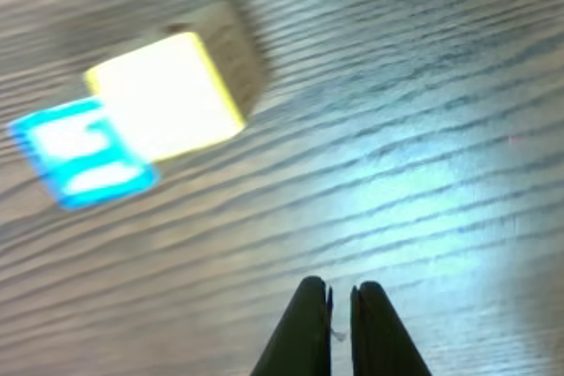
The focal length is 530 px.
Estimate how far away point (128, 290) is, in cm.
21.2
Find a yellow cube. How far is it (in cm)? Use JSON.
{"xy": [177, 89], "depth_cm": 13.1}
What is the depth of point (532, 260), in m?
0.183
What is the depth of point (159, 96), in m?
0.133
